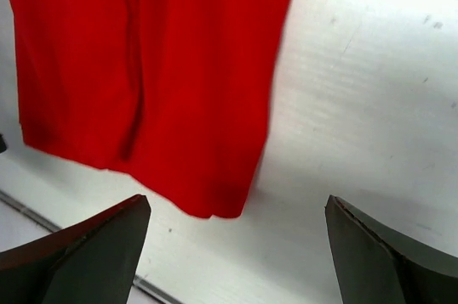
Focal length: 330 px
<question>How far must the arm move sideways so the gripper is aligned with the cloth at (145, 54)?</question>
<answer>5.6 cm left</answer>
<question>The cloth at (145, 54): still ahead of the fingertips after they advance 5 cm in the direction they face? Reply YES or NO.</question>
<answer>YES</answer>
